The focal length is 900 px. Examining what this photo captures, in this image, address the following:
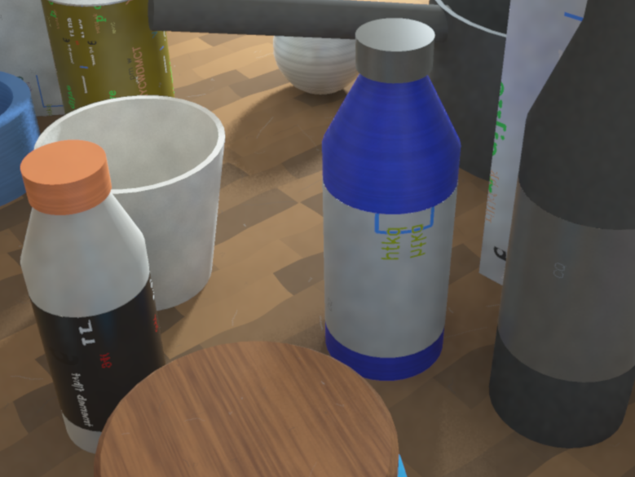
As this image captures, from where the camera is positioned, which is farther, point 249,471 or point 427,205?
point 427,205

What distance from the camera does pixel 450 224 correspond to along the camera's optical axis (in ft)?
1.24

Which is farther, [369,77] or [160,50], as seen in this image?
[160,50]

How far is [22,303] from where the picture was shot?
0.46 metres

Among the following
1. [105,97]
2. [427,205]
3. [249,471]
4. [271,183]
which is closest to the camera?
[249,471]

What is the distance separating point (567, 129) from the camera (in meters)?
0.30

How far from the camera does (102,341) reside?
34.2cm

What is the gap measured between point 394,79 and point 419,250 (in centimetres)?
7.4

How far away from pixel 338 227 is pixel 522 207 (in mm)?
78

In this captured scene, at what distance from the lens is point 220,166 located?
432mm

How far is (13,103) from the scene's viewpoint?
0.53 meters

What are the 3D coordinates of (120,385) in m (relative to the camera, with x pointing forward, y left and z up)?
(0.358, 0.079, -0.059)

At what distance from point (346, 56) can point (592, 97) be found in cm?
32.0

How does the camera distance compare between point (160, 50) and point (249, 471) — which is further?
point (160, 50)

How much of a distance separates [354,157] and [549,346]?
0.11 m

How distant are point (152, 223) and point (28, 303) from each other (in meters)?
0.10

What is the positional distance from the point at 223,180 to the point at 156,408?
0.33 metres

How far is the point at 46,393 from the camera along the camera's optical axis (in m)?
0.41

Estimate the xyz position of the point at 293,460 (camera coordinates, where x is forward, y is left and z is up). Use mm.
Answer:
(221, 6, -55)

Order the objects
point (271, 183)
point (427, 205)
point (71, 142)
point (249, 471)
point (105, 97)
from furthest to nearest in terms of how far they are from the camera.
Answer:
point (271, 183)
point (105, 97)
point (427, 205)
point (71, 142)
point (249, 471)

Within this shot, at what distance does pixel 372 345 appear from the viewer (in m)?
0.40

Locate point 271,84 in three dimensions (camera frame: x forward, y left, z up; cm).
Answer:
(65.0, 3.3, 11.2)

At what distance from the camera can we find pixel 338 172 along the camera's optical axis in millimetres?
356
